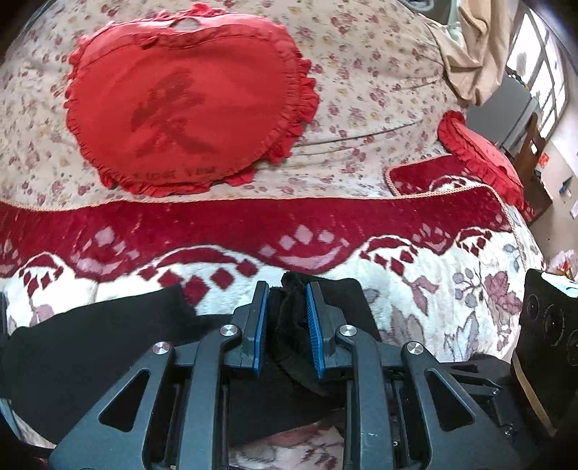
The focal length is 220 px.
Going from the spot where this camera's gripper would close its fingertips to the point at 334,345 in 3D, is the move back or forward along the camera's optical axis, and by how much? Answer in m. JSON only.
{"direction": "back", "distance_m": 0.054}

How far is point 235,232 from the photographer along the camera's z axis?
278mm

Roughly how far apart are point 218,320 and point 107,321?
0.115 meters

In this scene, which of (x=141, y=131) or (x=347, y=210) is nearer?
(x=141, y=131)

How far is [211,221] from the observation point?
0.280 m

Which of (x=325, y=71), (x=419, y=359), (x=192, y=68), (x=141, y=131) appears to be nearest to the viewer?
(x=419, y=359)

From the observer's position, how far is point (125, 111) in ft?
0.677

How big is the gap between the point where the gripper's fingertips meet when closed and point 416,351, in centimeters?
8.2

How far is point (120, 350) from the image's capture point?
0.457 feet

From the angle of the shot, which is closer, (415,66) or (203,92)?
(203,92)

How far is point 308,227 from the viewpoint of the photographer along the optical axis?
0.308 meters

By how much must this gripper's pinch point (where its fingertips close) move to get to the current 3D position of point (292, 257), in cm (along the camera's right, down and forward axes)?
(0.8, -0.9, 14.1)

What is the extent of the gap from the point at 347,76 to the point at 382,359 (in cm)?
57.3

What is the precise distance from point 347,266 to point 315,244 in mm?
51

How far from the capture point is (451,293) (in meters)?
0.297

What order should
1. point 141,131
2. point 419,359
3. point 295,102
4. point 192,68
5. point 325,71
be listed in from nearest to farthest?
1. point 419,359
2. point 192,68
3. point 141,131
4. point 295,102
5. point 325,71

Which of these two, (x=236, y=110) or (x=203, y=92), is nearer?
(x=203, y=92)

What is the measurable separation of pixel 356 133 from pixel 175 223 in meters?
0.417

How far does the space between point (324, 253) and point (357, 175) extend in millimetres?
310

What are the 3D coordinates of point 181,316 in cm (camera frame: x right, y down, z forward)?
(-9.1, 7.0, 17.0)

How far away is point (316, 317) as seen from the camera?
3.64 inches

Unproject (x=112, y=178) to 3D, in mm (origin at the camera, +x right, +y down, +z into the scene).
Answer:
(-318, -106, 306)

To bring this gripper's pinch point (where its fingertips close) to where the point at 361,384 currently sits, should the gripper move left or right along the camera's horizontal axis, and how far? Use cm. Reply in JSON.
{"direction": "right", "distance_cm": 2.3}

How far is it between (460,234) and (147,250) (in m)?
0.576

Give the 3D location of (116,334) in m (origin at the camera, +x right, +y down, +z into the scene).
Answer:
(-0.156, 0.090, 0.146)

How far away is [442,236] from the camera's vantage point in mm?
372

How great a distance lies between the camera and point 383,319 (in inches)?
9.42
